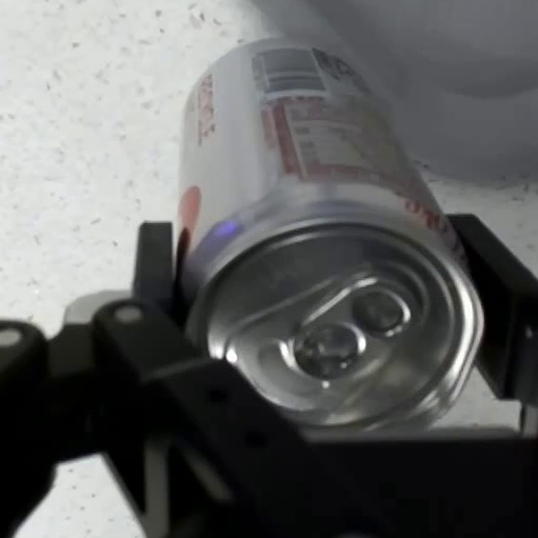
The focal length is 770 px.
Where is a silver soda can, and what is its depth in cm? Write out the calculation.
Location: (331, 296)
Edge pixels: (180, 240), (453, 230)
Size in the image = sqrt((453 - 180)**2 + (240 - 230)**2) = 273 px
Real size ~ 5.2 cm
Distance from the camera = focal length * real size / size in the image = 770 * 5.2 / 273 = 14.7 cm
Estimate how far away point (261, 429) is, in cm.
9.1
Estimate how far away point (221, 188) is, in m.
0.16
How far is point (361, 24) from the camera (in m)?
0.23
